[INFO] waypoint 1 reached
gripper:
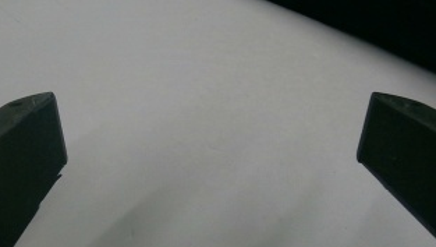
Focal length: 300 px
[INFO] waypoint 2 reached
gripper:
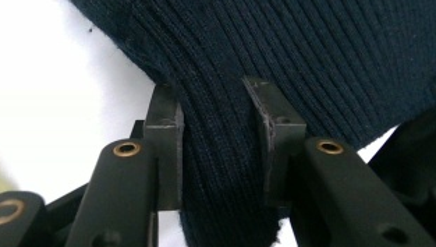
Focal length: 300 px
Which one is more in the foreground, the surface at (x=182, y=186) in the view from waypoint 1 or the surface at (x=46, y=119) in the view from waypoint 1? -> The closer one is the surface at (x=46, y=119) in the view from waypoint 1.
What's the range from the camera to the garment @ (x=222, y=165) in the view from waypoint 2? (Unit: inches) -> Approximately 3.8 in.
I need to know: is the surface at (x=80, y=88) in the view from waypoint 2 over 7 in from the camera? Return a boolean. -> false
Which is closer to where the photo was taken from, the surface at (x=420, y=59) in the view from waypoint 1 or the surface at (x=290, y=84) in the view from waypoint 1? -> The surface at (x=290, y=84) in the view from waypoint 1 is in front.
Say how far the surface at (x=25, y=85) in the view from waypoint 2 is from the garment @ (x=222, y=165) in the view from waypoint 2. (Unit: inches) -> I get 3.9 in.
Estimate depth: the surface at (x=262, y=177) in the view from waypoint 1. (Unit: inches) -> The camera is 5.3 in from the surface at (x=262, y=177) in the view from waypoint 1.
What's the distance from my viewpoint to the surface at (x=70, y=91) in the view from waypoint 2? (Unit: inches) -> Looks like 5.2 in.
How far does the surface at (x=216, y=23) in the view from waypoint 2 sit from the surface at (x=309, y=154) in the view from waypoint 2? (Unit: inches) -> Around 2.3 in, point to point.
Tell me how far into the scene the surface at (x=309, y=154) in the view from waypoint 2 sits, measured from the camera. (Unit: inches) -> Approximately 3.1 in.
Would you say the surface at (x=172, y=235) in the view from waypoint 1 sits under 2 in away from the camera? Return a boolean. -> false
